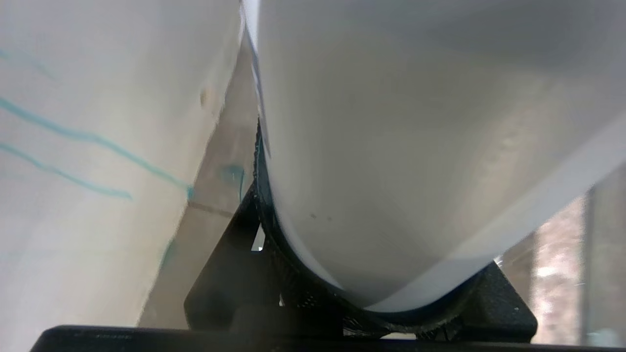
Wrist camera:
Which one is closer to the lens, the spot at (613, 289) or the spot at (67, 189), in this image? spot at (67, 189)
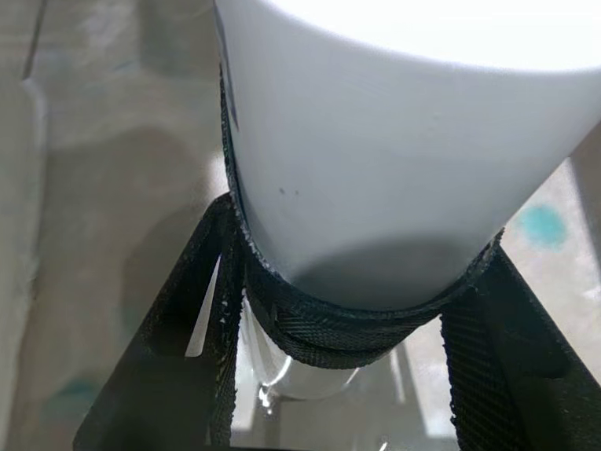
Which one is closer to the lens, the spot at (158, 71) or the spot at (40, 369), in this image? spot at (40, 369)
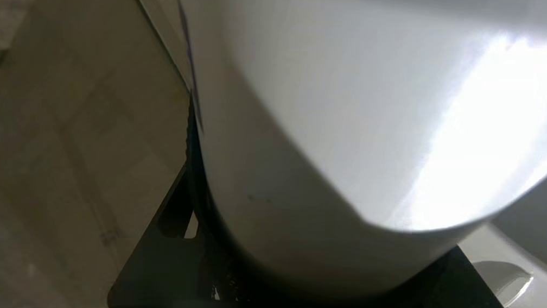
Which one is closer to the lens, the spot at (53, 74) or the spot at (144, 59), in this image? spot at (144, 59)
